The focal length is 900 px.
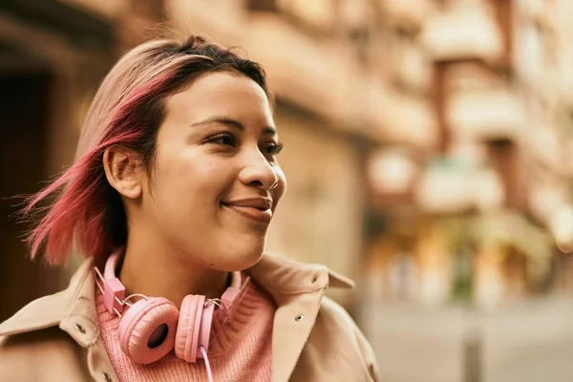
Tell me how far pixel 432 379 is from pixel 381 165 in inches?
493

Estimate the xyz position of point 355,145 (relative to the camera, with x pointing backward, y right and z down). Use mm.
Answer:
(-15141, 1161, -761)

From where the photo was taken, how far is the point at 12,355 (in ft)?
5.88

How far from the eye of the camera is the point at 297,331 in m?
1.96

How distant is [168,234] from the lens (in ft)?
6.13

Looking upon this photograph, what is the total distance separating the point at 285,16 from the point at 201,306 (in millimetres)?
10857

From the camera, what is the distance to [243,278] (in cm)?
213

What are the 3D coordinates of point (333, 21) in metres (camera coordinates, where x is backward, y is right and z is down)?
(-14.15, 0.74, -2.66)

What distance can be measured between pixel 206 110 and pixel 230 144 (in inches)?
3.4

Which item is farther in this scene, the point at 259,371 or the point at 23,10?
the point at 23,10

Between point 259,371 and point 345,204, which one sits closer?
point 259,371

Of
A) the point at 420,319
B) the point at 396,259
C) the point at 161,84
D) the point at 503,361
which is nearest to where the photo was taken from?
the point at 161,84

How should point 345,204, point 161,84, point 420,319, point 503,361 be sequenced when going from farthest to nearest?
point 420,319
point 345,204
point 503,361
point 161,84

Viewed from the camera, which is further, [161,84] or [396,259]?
[396,259]

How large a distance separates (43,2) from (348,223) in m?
8.55

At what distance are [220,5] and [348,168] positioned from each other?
16.3ft

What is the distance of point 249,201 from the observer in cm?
183

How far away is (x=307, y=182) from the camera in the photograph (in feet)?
44.9

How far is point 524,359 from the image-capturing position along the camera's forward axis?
38.4 feet

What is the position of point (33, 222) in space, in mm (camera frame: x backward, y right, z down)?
(-2182, -610, 75)

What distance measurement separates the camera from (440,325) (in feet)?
58.2

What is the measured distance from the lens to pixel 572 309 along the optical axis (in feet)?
65.1

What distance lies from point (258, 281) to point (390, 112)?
18.2m
